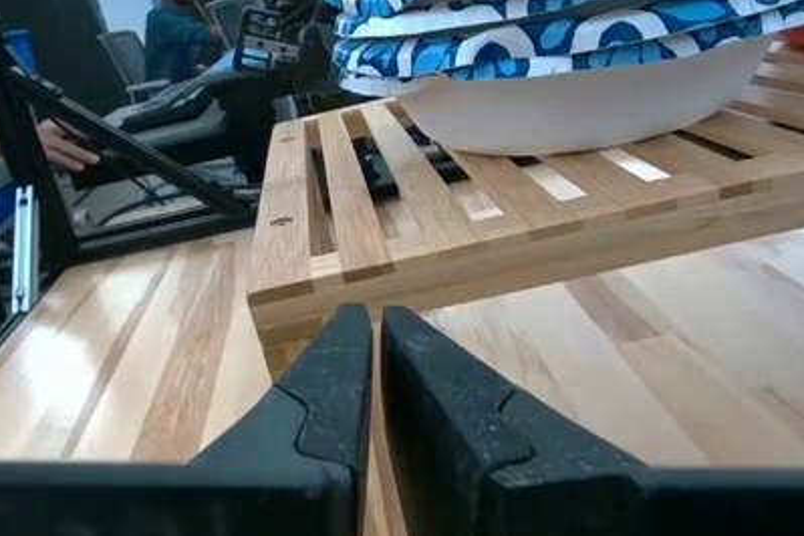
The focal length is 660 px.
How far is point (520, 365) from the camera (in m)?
0.395
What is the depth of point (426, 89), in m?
0.228
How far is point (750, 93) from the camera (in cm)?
25.8
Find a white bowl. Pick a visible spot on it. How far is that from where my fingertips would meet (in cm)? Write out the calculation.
Where the fingertips would meet: pixel (380, 334), depth ≈ 10.9 cm
White bowl: pixel (603, 107), depth ≈ 21.1 cm
Forward = object depth - fingertip depth = 21.1 - 10.9 = 10.2 cm
Right of the fingertips ≈ 8.2 cm
Down from the fingertips ≈ -5.6 cm
Total distance = √(forward² + right² + down²) = √(10.2² + 8.2² + (-5.6)²) = 14.2 cm
